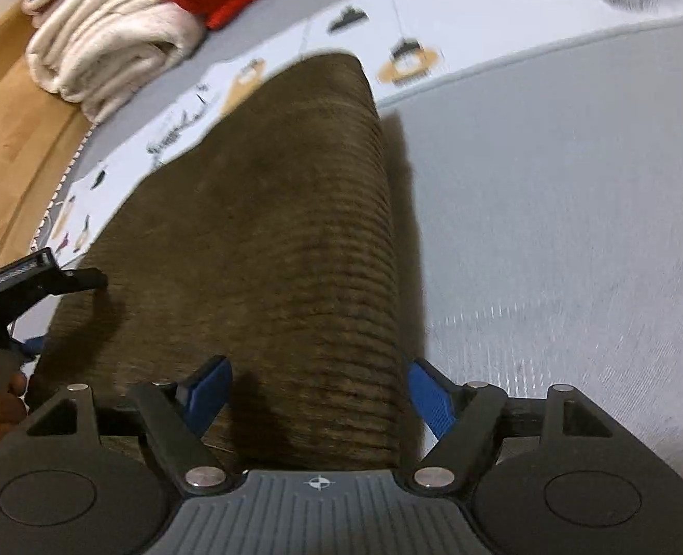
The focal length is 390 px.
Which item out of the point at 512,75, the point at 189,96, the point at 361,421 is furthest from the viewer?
the point at 189,96

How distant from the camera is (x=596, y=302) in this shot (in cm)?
15.5

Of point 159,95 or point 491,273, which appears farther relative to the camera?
point 159,95

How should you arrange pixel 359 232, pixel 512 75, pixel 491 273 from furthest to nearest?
pixel 512 75
pixel 491 273
pixel 359 232

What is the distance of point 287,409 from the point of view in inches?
5.25

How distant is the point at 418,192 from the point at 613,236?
0.410 ft

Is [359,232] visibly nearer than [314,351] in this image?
No

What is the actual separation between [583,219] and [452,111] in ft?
0.435

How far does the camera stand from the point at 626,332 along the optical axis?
0.141 metres

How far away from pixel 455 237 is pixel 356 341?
0.108 meters

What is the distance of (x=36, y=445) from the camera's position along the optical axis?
0.052 m

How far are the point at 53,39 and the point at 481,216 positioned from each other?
125.5 centimetres

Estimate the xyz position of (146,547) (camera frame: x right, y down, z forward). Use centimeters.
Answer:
(-2.5, 3.7, 3.8)

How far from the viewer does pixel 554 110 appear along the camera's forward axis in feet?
0.693

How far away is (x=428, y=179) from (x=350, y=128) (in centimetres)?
7.4

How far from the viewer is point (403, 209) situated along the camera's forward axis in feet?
0.792

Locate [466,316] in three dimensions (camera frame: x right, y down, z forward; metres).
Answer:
(0.064, 0.020, 0.190)

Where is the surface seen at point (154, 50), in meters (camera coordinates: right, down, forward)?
(-0.462, -0.572, 0.773)

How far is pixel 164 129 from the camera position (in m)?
0.587

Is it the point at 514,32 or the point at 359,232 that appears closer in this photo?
the point at 359,232

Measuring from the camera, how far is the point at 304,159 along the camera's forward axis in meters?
0.189

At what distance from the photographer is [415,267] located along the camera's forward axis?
218 millimetres

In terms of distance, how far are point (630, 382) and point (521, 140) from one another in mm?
157
